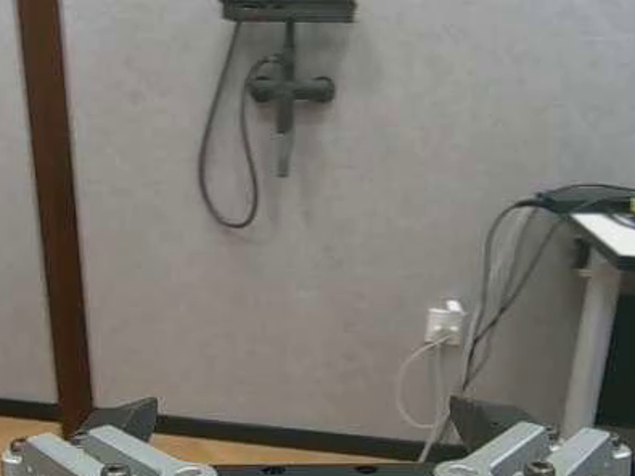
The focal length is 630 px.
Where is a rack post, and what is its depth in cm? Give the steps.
Location: (45, 145)
Edge pixels: (32, 153), (70, 149)
Apparent size = √((70 - 32)² + (153 - 149)²) = 38 px
Actual size ≈ 4.3 cm
Distance from the camera = focal length · actual size / apparent size = 630 · 4.3 / 38 = 71.3 cm
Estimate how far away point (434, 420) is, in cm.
163.0
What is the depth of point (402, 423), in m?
1.644
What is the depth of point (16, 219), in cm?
165.0
